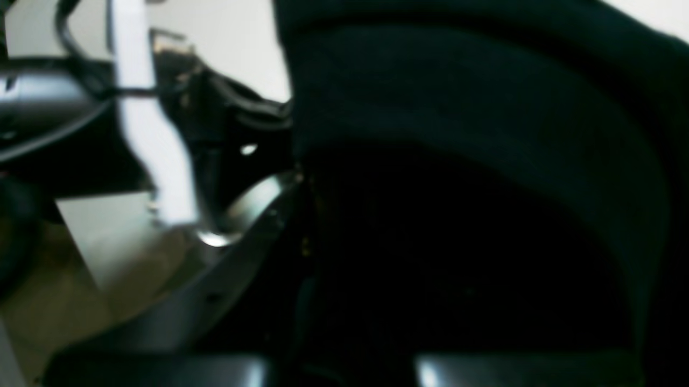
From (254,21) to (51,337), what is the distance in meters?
1.28

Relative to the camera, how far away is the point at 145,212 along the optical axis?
195 mm

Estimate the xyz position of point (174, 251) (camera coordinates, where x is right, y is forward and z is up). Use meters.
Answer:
(-0.107, 0.185, -0.036)

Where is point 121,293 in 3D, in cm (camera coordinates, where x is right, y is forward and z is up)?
(-13.9, 18.2, -6.2)

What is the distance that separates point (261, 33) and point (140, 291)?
0.20 metres

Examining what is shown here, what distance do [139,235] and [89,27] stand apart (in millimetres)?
197

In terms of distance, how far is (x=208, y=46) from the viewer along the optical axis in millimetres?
225

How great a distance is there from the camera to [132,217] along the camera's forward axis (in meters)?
0.20

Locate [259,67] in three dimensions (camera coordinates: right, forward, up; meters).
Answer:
(-0.063, 0.214, 0.092)

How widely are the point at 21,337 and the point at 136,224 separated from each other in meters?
1.28

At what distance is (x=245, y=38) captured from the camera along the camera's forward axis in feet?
0.73

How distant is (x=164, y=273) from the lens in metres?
0.18

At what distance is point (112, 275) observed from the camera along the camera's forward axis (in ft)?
0.61

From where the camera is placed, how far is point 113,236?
19.3cm

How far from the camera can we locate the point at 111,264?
0.617ft

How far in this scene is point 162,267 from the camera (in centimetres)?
18.4
